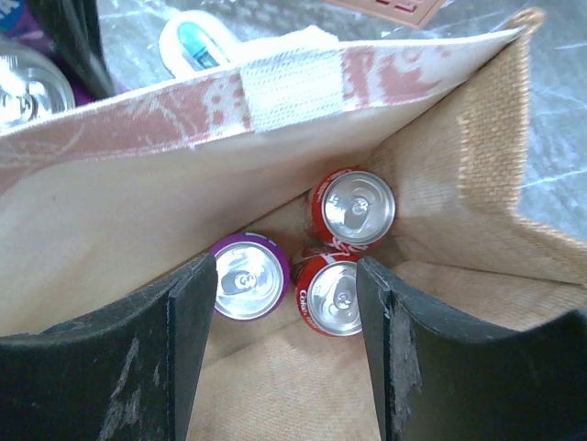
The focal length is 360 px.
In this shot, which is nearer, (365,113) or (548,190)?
(365,113)

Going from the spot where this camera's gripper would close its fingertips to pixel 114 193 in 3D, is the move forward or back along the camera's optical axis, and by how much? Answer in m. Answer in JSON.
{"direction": "forward", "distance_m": 0.032}

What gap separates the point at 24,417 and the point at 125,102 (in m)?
0.102

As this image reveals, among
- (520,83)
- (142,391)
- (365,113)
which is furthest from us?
(365,113)

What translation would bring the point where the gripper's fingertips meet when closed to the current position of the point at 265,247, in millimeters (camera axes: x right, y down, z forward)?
(-21, 4, 104)

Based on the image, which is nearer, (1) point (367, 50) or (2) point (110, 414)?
(2) point (110, 414)

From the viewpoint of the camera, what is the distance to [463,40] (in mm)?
127

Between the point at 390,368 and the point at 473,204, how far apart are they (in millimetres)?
83

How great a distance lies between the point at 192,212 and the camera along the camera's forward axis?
0.868ft

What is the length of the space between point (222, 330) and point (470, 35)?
1.385 feet

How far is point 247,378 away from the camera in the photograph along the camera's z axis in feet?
1.014

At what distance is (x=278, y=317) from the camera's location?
36.2 centimetres

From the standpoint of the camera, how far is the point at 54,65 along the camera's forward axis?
0.177 metres

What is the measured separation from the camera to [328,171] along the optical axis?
0.302 metres

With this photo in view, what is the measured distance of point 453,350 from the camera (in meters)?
0.059

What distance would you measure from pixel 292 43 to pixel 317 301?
0.180 meters

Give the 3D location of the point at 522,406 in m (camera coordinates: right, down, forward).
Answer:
(0.029, 0.025, 0.047)

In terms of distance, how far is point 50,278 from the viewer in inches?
8.25

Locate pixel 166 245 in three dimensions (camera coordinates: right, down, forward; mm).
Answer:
(-108, 22, 291)

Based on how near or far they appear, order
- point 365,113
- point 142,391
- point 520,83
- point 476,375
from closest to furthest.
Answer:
point 476,375 → point 142,391 → point 520,83 → point 365,113

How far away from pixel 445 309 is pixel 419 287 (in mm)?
224

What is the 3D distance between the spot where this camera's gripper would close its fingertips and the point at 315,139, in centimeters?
6.5

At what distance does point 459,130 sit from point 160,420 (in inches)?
6.00

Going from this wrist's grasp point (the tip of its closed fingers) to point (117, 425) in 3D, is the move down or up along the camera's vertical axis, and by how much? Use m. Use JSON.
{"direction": "down", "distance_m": 0.025}

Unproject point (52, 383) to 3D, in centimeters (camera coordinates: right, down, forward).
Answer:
(-3.6, 2.4, 5.3)

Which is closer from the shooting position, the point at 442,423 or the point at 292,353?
the point at 442,423

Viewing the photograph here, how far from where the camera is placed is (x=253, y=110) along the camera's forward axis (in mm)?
142
